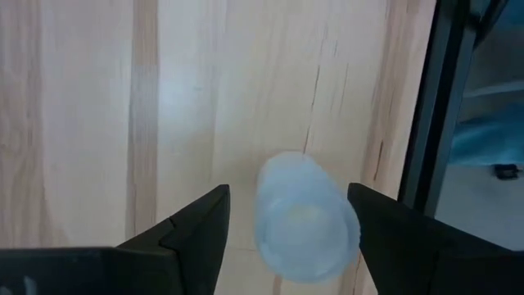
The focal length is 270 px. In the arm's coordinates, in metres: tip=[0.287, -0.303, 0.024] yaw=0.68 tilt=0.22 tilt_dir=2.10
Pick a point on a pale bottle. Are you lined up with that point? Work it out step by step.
Pale bottle: at (304, 217)
Going straight down, the gripper lands at: (289, 196)
Gap right in the picture ≈ 0.001 m
Gap up in the picture ≈ 0.002 m
Picture right, in the arm's axes = (cos(yaw), sin(yaw)) = (cos(0.68), sin(0.68)) = (0.778, 0.629)
Picture up, in the arm's axes = (-sin(yaw), cos(yaw)) = (-0.629, 0.778)
Move = gap right · picture right + gap up · picture up = 0.001 · (0.778, 0.629) + 0.002 · (-0.629, 0.778) = (0.000, 0.002) m
New position = tip + move = (0.287, -0.303) + (0.000, 0.002) = (0.287, -0.301) m
Distance to move = √(0.000² + 0.002²) = 0.002 m
Lined up (within 0.02 m)? 0.002 < 0.02, so yes
